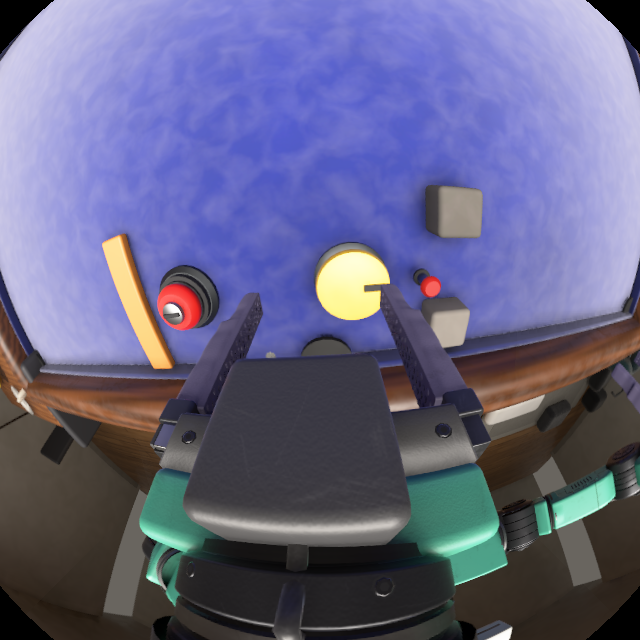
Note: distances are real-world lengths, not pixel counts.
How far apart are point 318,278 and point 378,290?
0.082 metres

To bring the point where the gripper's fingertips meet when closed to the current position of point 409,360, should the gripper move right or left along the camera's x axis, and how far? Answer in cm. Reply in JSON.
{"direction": "right", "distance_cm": 4.0}

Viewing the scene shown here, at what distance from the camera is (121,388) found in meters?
0.409

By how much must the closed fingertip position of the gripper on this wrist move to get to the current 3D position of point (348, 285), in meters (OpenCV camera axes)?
(0.038, -0.031, 0.161)

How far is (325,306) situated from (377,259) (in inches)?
3.79

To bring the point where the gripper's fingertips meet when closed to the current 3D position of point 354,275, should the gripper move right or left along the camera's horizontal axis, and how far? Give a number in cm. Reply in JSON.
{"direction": "right", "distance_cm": 4.5}

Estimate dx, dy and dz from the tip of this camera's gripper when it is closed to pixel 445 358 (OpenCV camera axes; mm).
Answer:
(51, 30, -76)

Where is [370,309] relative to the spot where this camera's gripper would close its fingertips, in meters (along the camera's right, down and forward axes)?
(0.071, -0.001, 0.180)

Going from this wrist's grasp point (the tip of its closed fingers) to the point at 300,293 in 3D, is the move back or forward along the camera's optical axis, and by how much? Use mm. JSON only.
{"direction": "forward", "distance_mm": 217}

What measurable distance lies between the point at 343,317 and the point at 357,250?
0.098 metres

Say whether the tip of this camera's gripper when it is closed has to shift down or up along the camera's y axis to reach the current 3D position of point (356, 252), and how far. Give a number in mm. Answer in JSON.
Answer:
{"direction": "up", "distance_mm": 72}

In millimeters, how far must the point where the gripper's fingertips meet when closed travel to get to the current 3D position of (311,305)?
228

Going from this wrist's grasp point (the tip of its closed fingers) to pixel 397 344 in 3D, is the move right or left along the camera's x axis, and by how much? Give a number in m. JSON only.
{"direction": "right", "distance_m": 0.040}

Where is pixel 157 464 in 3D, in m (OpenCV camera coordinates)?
(-2.160, 1.921, 2.453)

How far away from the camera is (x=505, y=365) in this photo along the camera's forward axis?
0.360 metres

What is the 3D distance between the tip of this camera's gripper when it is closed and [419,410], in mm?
117

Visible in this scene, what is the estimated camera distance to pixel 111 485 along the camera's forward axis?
2523 millimetres

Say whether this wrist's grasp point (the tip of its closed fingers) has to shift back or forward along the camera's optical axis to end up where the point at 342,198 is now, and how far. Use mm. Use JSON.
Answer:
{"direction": "forward", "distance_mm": 145}

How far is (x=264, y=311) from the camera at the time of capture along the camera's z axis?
15.78 inches

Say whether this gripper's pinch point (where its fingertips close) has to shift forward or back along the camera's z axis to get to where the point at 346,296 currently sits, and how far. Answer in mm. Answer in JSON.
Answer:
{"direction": "forward", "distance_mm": 169}
